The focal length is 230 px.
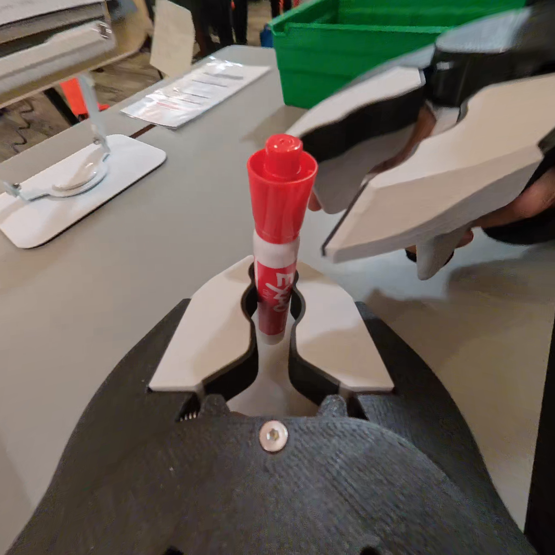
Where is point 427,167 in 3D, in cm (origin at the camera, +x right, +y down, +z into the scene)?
(4.1, -3.0, 6.3)

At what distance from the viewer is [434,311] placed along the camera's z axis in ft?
0.617

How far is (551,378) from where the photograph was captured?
161 millimetres

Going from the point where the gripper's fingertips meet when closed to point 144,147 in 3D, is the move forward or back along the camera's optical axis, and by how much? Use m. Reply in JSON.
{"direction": "forward", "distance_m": 0.232}

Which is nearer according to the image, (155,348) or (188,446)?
(188,446)

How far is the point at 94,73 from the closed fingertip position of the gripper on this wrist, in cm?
461.9

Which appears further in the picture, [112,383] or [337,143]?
[337,143]

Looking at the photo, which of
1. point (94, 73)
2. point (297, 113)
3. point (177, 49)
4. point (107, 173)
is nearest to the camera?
point (107, 173)

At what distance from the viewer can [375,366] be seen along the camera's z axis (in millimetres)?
69

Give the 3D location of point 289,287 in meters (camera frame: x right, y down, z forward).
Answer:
(0.005, 0.004, 0.103)

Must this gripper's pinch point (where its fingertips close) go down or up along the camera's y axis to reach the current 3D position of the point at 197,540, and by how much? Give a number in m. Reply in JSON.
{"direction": "down", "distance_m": 0.051}

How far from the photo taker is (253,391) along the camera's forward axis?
0.171 metres

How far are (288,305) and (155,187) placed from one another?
11.92 inches

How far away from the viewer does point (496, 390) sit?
6.09 inches

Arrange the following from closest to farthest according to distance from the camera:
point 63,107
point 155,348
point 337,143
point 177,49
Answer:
point 155,348, point 337,143, point 63,107, point 177,49

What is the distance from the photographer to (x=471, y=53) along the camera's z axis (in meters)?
0.093

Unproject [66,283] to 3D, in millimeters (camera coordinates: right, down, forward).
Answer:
(-221, 7, 245)

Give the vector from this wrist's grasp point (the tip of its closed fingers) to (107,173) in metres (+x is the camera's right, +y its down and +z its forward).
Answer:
(-0.253, -0.147, 0.203)

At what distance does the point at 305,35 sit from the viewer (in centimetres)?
31.4

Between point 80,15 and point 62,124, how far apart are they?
2.956m

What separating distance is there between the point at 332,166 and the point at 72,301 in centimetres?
27.0

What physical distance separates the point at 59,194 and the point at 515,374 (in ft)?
1.713

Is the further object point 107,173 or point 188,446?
point 107,173

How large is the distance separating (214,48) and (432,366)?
9.668 feet

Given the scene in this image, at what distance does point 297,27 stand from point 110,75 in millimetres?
4012

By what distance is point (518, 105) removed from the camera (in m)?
0.069

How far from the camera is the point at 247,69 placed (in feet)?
1.740
